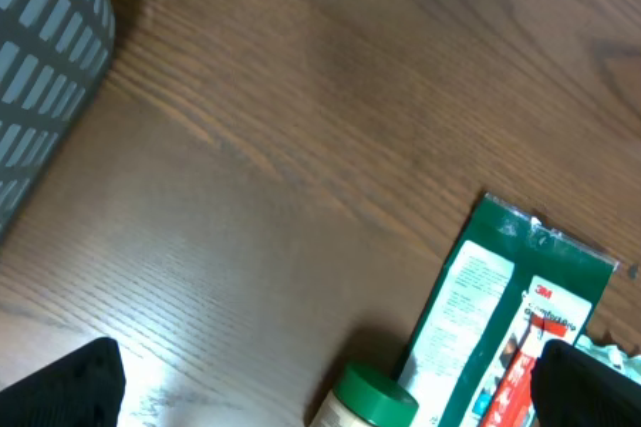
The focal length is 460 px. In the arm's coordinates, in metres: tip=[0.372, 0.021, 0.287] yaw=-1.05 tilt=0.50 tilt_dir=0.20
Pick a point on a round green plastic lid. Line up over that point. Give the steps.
Round green plastic lid: at (370, 393)
Where the gripper would land: (260, 246)
Error right in the image ~ 0.080 m
Error up in the image ~ -0.104 m
Image right, in the arm's axes = (cos(yaw), sin(yaw)) = (cos(-1.05), sin(-1.05)) = (0.498, -0.867)
Image up, in the arm's axes = (-sin(yaw), cos(yaw)) = (0.867, 0.498)
Move = error right * image right + error up * image up = 0.080 * (0.498, -0.867) + (-0.104) * (0.867, 0.498) = (-0.050, -0.121) m
Target = tip + move = (0.372, 0.021) + (-0.050, -0.121) = (0.322, -0.100) m
Length of the move = sqrt((-0.050)**2 + (-0.121)**2) = 0.131 m
Lined up already (within 0.02 m)? 0.131 >= 0.02, so no
